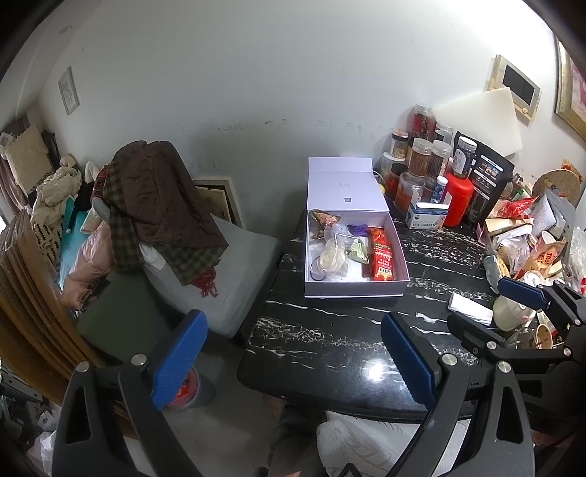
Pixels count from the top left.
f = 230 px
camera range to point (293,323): 44.0 cm.
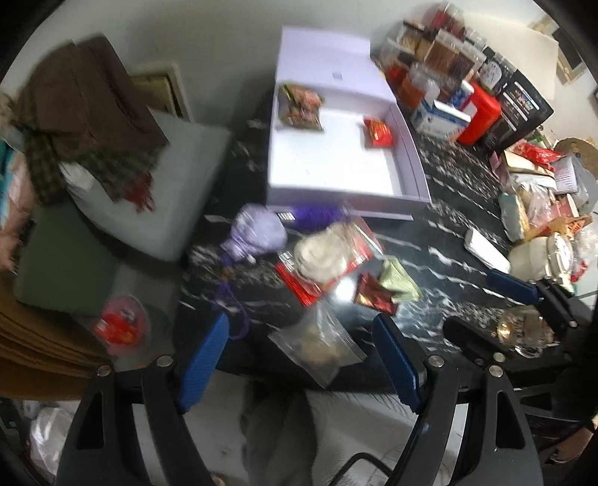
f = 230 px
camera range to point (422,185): 28.9 cm.
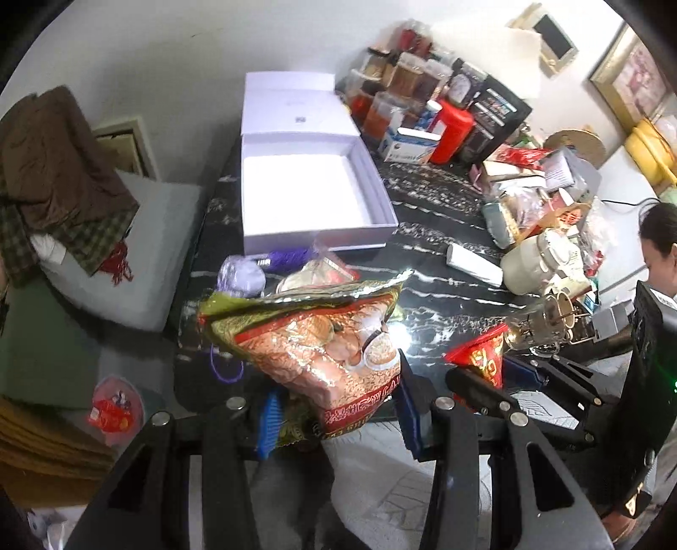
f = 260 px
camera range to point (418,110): 46.7 cm.
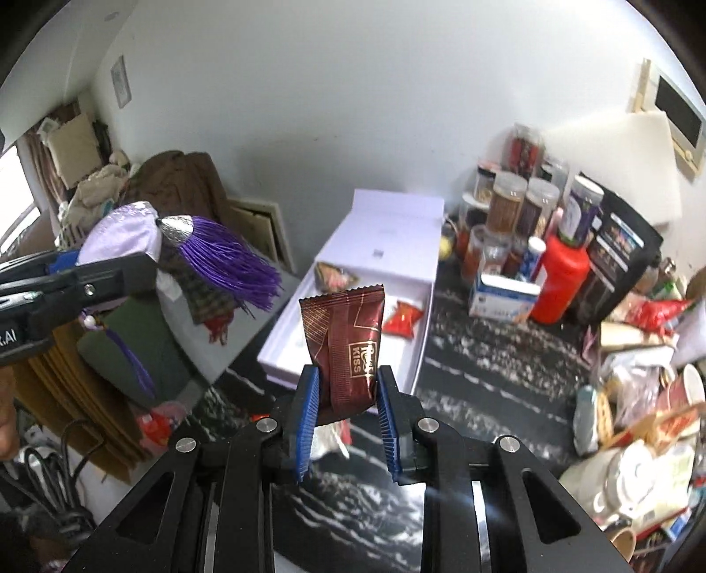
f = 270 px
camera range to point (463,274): 51.2 cm.
